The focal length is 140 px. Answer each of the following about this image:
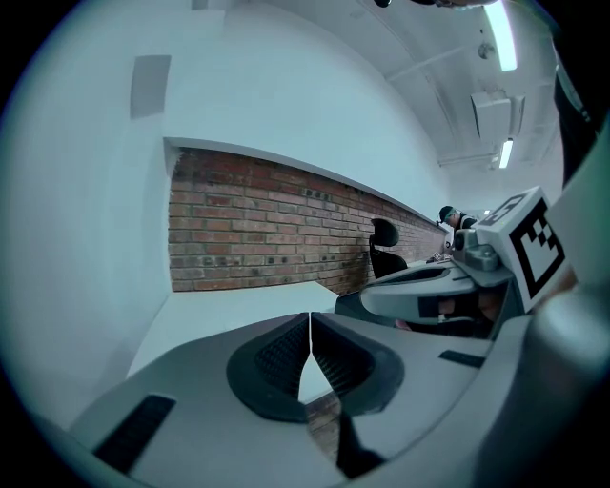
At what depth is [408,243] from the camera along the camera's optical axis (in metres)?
1.677

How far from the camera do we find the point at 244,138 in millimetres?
503

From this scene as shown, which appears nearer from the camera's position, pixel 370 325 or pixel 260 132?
pixel 370 325

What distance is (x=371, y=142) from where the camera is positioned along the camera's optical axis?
91.3 cm

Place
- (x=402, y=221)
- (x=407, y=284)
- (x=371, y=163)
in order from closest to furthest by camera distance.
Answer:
(x=407, y=284), (x=371, y=163), (x=402, y=221)

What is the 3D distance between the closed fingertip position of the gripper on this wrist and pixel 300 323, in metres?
0.019

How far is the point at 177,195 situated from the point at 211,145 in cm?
27.2

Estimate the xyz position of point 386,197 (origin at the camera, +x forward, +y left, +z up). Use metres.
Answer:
(1.131, -0.696, 0.396)

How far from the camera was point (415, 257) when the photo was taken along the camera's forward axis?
1.869 metres

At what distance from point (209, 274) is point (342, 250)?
86.1cm

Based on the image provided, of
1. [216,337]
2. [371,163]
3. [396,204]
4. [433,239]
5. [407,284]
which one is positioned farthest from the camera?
[433,239]

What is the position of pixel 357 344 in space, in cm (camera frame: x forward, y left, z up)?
(5.9, -2.5, -4.9)

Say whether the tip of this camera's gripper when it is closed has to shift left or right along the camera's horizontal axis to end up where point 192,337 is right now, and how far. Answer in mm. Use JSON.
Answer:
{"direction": "left", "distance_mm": 343}

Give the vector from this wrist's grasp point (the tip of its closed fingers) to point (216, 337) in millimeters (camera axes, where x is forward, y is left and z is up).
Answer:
(-46, 57, 1)

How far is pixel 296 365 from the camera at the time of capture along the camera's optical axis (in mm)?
85

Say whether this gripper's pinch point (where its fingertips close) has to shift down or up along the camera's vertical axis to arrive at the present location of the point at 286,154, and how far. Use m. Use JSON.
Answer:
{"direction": "up", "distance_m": 0.466}

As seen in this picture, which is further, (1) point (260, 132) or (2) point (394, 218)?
(2) point (394, 218)

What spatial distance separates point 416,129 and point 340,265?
2372mm

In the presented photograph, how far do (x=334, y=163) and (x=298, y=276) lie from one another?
2.312ft

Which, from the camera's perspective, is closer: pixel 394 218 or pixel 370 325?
pixel 370 325

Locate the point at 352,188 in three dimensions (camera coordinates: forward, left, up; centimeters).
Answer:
(104.3, -35.2, 42.4)

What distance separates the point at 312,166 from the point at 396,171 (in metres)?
0.955

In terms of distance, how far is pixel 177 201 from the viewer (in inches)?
20.30

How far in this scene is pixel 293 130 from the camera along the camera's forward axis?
1.984 ft

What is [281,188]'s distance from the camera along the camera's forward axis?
2.523 feet

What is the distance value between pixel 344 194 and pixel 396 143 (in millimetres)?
883

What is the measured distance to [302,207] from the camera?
2.777 ft
